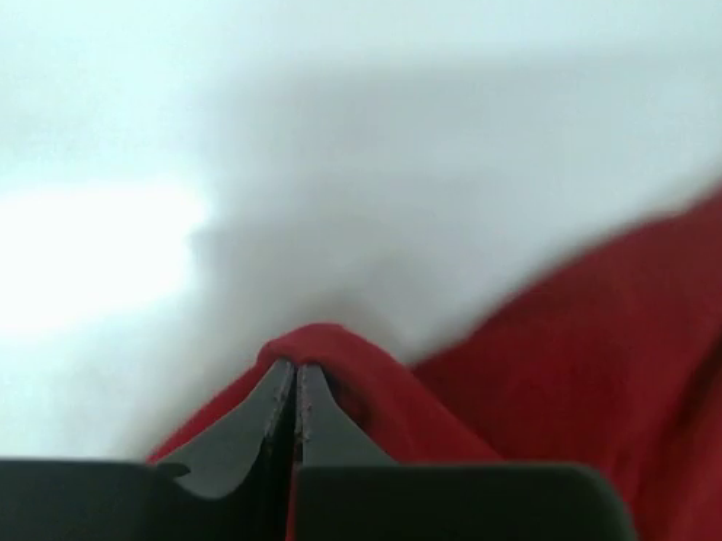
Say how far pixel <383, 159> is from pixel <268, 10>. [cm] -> 7.4cm
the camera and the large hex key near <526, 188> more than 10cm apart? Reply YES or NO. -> No large hex key visible
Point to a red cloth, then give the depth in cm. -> <670, 378>, 25.6cm
